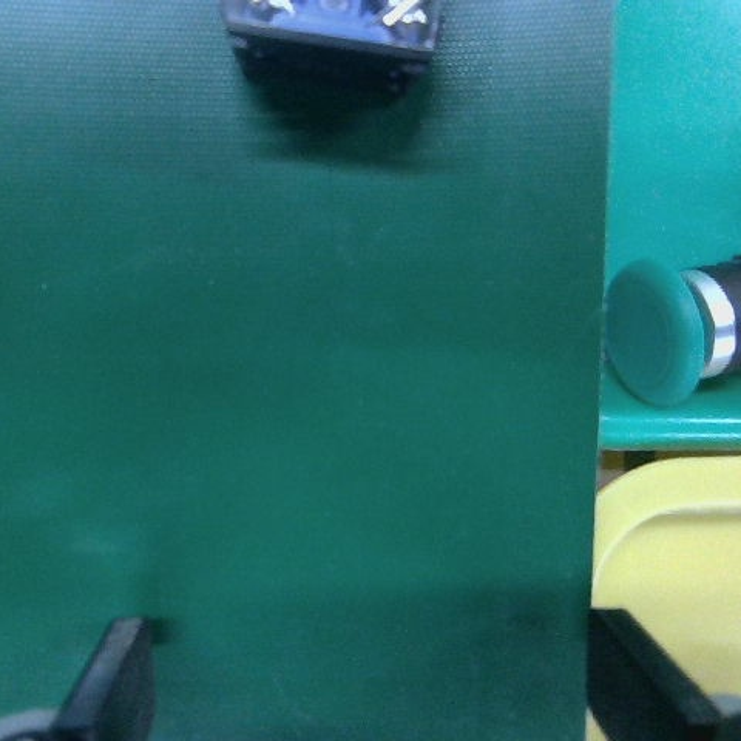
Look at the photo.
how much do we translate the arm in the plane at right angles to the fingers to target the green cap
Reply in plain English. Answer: To aim the arm at the green cap, jog it 7.6 cm right and 6.2 cm up.
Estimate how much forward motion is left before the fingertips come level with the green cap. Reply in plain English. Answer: Projected onto the approach axis, the distance from the fingertips to the green cap comes to 3.0 cm.
